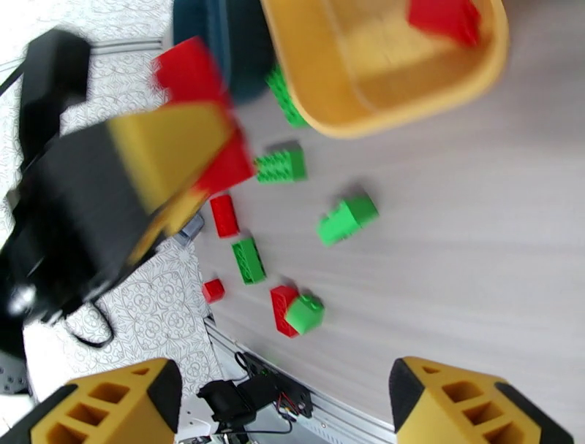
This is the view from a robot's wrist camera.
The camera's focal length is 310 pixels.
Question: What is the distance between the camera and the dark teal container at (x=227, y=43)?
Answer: approximately 256mm

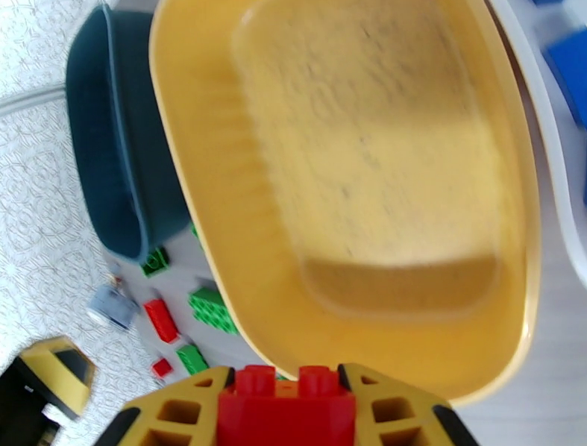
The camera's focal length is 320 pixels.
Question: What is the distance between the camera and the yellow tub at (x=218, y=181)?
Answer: approximately 179mm

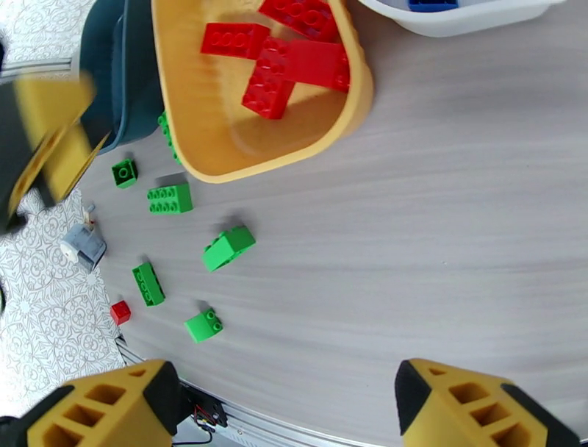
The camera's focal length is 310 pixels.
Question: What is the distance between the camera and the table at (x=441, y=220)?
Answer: approximately 201mm

